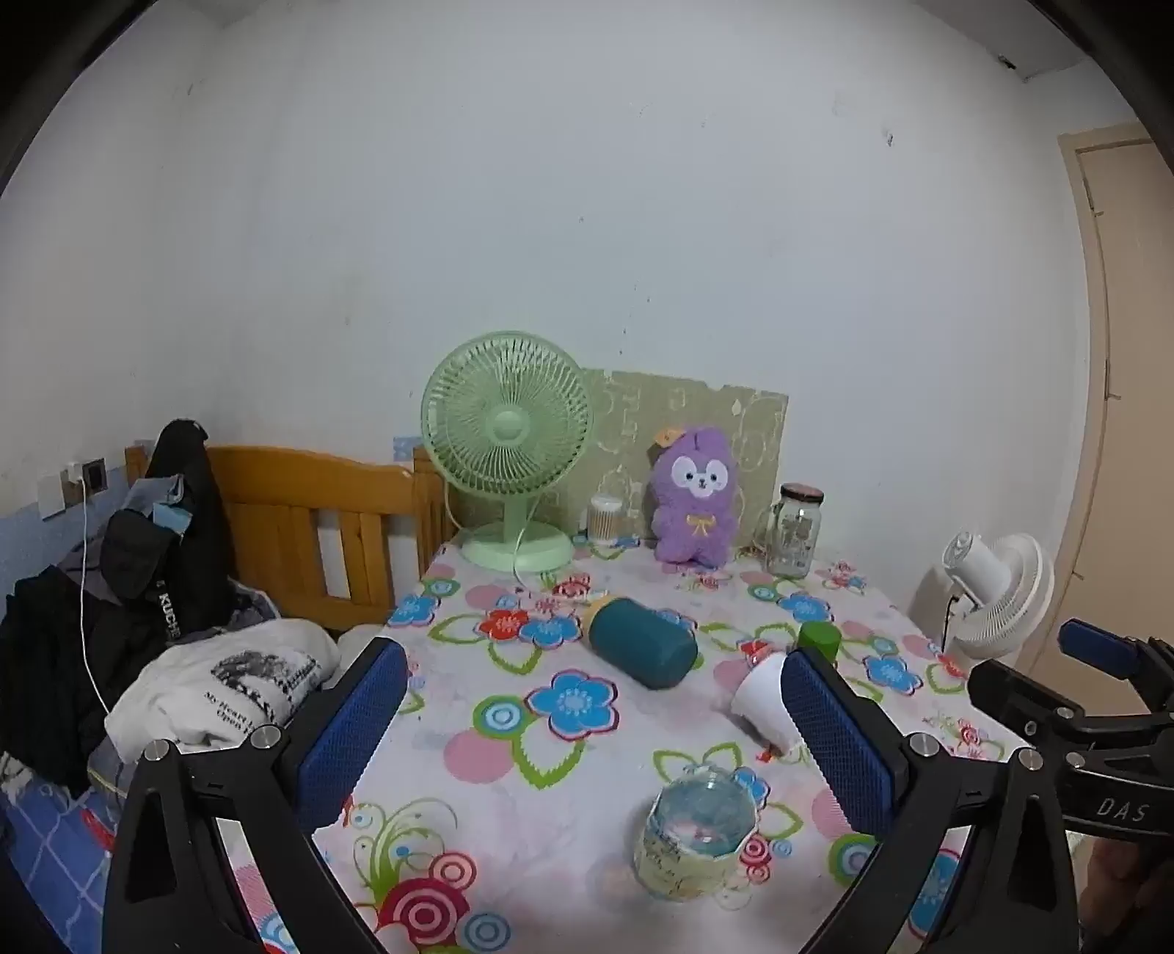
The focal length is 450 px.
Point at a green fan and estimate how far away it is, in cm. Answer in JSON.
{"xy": [507, 405], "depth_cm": 52.2}
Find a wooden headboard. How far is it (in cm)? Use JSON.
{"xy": [275, 492], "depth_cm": 72.8}
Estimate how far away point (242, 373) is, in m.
0.687
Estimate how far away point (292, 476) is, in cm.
71.9
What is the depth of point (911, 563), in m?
0.826
